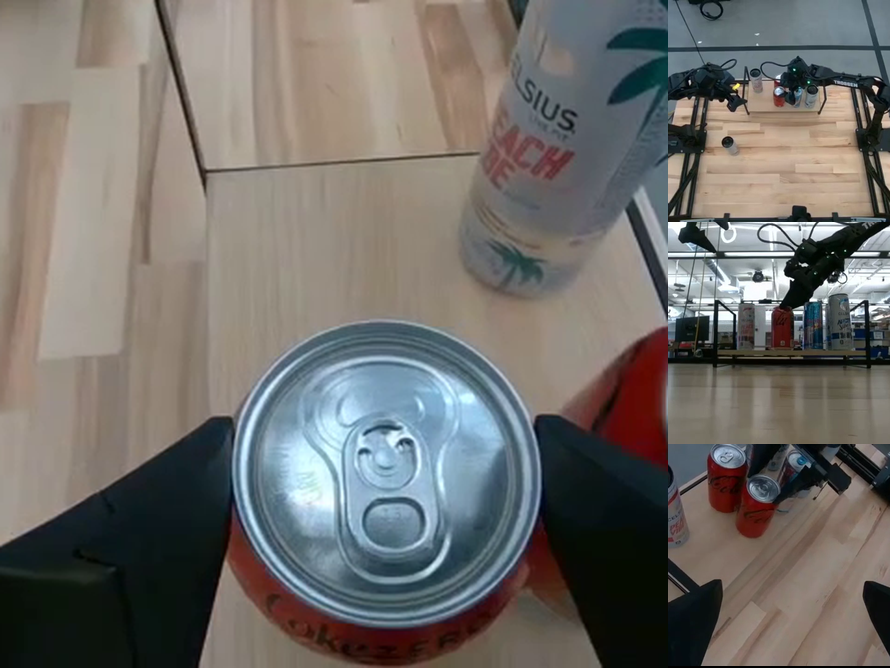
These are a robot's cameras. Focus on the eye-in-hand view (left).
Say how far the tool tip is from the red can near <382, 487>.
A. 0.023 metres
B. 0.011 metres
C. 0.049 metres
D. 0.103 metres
B

